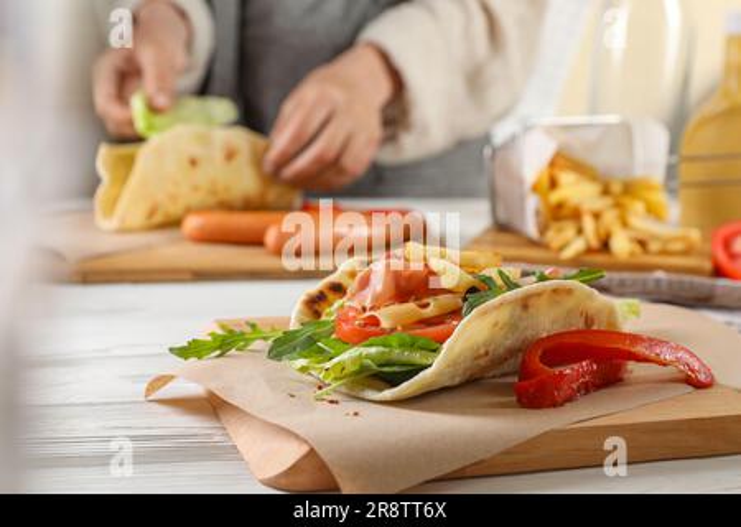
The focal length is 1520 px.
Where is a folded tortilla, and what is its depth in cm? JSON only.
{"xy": [476, 331], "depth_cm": 75.8}
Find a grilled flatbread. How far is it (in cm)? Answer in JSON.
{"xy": [185, 178], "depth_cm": 129.2}
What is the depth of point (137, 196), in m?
1.269
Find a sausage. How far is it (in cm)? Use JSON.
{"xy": [336, 236], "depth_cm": 117.2}
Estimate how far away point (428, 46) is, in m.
1.397
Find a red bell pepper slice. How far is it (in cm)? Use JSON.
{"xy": [595, 364], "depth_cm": 77.2}
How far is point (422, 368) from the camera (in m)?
0.760
